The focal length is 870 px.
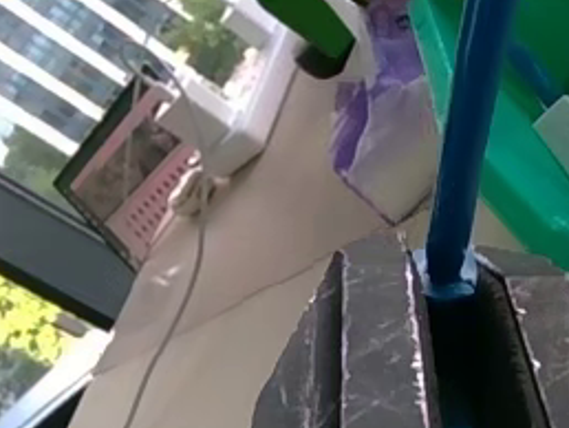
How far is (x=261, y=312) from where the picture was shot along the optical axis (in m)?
0.532

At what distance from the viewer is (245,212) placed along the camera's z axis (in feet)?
2.185

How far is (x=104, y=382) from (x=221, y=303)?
0.723ft

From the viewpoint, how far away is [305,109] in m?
0.683

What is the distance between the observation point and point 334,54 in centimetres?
56.6

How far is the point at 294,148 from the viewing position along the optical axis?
0.651 m

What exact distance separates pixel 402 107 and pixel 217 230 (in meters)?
0.331

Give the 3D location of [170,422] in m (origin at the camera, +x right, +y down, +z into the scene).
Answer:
(-0.072, 0.132, 0.560)

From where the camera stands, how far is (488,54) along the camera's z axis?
7.3 cm

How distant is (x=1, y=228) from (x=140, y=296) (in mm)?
436

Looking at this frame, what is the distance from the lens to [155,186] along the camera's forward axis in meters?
0.862

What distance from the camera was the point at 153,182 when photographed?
0.862 m

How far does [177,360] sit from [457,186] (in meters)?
0.557

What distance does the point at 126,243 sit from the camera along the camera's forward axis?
922 mm

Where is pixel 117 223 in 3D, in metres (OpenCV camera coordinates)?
(-0.169, 0.011, 0.916)

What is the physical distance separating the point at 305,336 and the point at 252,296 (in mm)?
485

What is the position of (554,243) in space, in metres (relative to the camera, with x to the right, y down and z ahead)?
(0.076, 0.008, 0.243)

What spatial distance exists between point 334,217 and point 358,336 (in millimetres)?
440
